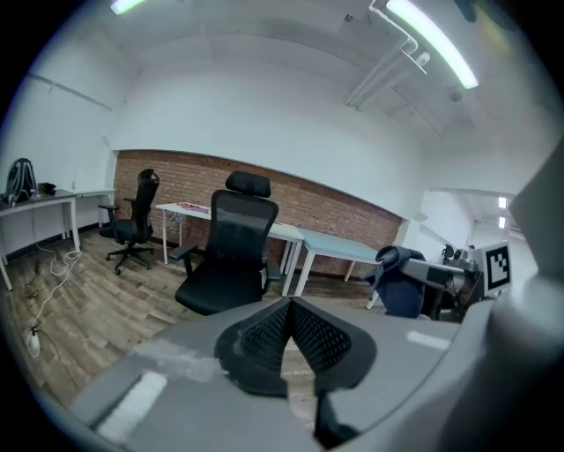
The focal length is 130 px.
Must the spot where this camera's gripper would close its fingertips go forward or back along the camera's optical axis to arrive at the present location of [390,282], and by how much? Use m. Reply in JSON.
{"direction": "forward", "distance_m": 0.052}

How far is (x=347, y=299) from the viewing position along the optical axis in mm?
1642

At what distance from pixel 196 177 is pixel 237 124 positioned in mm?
857

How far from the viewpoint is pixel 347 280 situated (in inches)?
83.72

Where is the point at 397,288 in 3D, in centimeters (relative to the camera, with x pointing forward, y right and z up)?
(15.4, 16.1, -8.0)

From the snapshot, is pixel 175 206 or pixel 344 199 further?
pixel 344 199

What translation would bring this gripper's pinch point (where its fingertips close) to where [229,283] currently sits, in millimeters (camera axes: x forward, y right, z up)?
(663, -369, -266)

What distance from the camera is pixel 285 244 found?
6.185ft

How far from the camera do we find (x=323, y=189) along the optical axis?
5.740ft

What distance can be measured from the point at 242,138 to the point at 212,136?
383 millimetres

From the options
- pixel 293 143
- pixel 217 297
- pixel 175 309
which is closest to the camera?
pixel 217 297

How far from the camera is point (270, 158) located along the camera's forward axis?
146.0 cm

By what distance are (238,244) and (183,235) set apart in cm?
136.0

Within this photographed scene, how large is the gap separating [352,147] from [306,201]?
1011mm

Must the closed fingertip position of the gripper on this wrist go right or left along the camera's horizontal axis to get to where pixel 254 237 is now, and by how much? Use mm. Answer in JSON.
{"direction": "left", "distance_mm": 248}

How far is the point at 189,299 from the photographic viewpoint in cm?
55.5

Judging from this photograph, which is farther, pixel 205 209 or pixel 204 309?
pixel 205 209

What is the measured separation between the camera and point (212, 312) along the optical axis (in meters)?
0.565

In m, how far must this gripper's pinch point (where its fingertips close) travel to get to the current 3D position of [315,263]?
1.996

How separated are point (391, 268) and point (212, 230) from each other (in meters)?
1.023

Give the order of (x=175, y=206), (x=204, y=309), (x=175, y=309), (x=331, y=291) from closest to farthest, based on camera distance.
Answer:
(x=204, y=309) → (x=175, y=309) → (x=175, y=206) → (x=331, y=291)

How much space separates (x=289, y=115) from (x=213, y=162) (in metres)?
1.140

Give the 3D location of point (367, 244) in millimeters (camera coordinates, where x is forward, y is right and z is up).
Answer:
(2068, 1387, -184)

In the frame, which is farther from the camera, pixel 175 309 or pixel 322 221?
pixel 322 221

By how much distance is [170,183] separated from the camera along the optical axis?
4.783 feet

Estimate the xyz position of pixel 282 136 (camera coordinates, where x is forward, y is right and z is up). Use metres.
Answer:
(1.403, -0.052, 1.176)

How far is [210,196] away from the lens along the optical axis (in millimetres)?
1592
